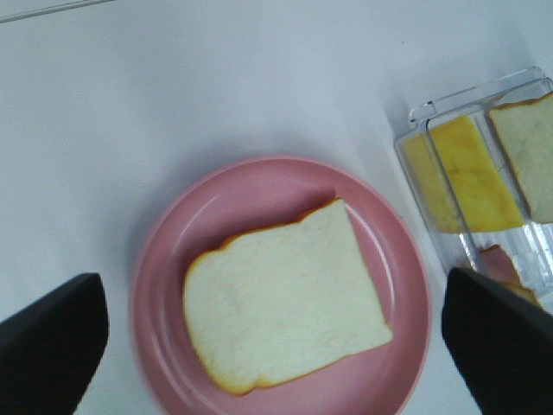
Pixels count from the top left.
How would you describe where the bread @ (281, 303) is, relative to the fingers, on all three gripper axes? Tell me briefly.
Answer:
Go 0.6 centimetres right, 9.9 centimetres down and 13.7 centimetres forward.
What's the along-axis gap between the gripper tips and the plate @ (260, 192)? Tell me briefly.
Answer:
18.9 centimetres or so.
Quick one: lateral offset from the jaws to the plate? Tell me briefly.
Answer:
Close to 0.8 centimetres left.
